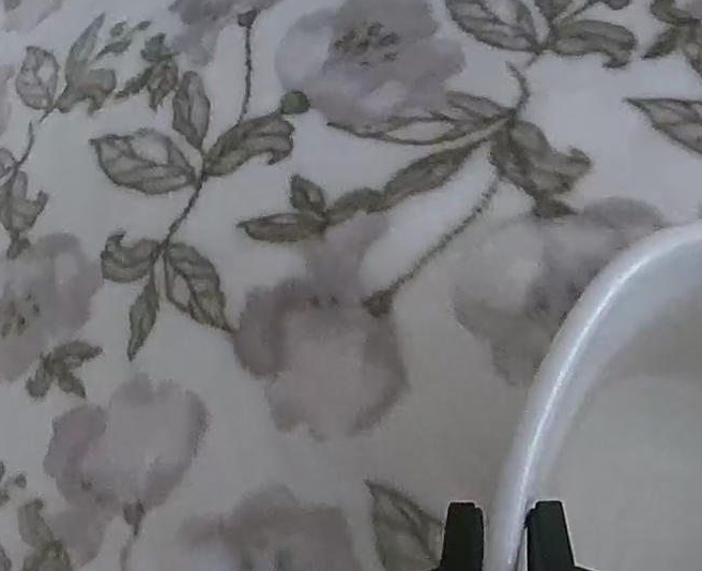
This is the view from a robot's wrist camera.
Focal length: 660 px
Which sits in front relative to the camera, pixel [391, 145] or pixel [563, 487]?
pixel [563, 487]

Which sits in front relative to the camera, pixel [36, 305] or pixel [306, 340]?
pixel [306, 340]

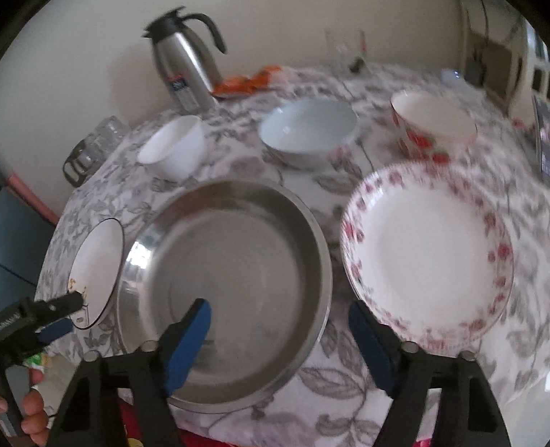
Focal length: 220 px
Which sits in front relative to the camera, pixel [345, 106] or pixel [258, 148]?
pixel [345, 106]

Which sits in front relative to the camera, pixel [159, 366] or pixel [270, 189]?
pixel [159, 366]

